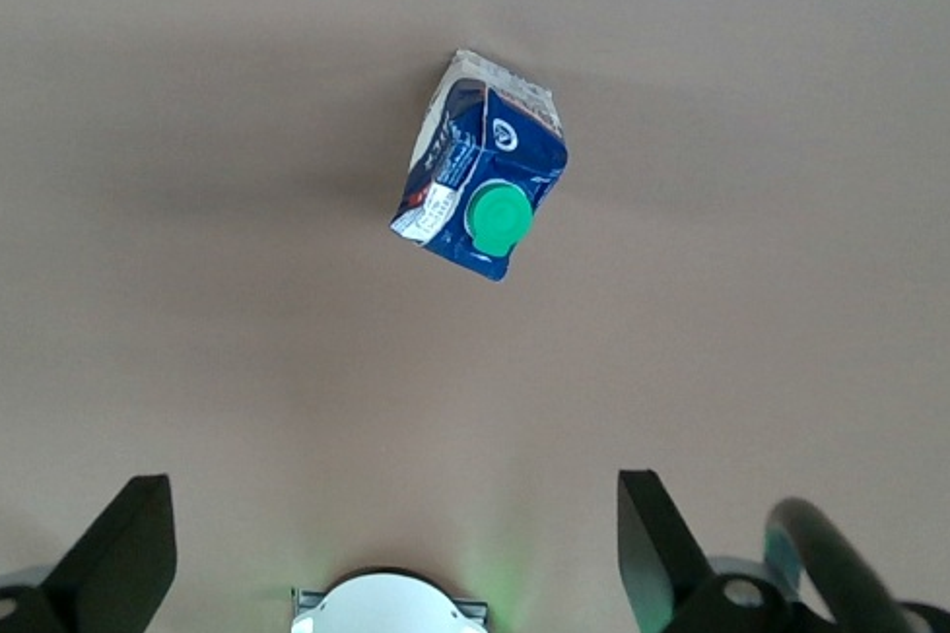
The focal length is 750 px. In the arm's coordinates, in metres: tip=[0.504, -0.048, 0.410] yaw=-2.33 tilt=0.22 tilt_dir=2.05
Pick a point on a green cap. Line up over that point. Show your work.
Green cap: at (500, 212)
Going straight down, the gripper lands at: (450, 194)
Gap right in the picture ≈ 0.024 m
Gap up in the picture ≈ -0.010 m
Picture right, in the arm's axes = (cos(yaw), sin(yaw)) = (cos(-2.33), sin(-2.33)) = (-0.688, -0.725)
Picture up, in the arm's axes = (-sin(yaw), cos(yaw)) = (0.725, -0.688)
Move = gap right × picture right + gap up × picture up = 0.024 × (-0.688, -0.725) + (-0.010) × (0.725, -0.688) = (-0.024, -0.011) m
Target = tip + move = (0.504, -0.048) + (-0.024, -0.011) = (0.480, -0.059) m
Distance to move = √((-0.024)² + (-0.011)²) = 0.026 m
Lined up before moving (within 0.02 m)? 0.026 ≥ 0.02, so no
